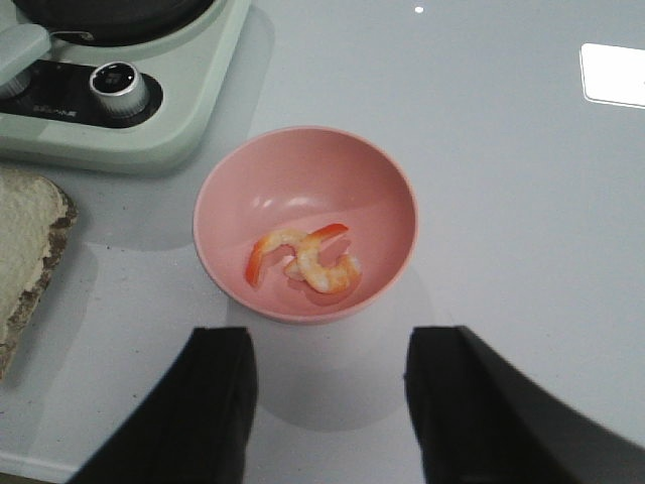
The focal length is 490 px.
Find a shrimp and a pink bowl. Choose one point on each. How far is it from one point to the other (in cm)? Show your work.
Shrimp: at (278, 237), depth ≈ 33.7 cm
Pink bowl: at (307, 176), depth ≈ 34.2 cm
Gap in the image plane ≈ 4.6 cm
Depth gap = 34.2 − 33.7 = 0.5 cm
Straight-line distance = √(gap in the image plane² + depth gap²) = √(4.6² + 0.5²) = 4.6 cm
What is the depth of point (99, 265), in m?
0.34
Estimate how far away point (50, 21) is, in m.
0.35
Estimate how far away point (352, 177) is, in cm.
33.5
